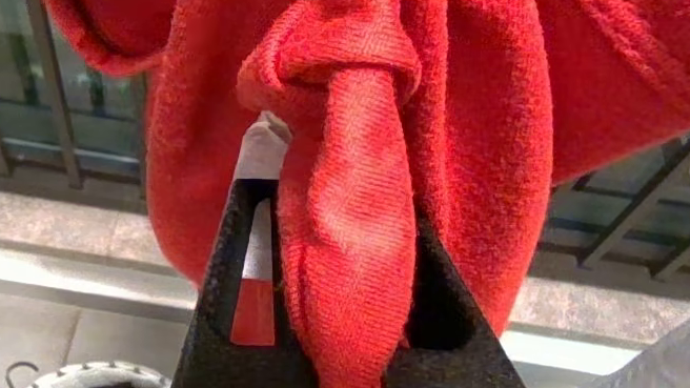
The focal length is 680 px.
- distance from camera to pixel 17,177: 1.122 m
- range pixel 588,329 to pixel 560,278: 0.091 m
- viewer distance to pixel 37,353: 1.250 m
- depth of pixel 59,226: 1.120 m
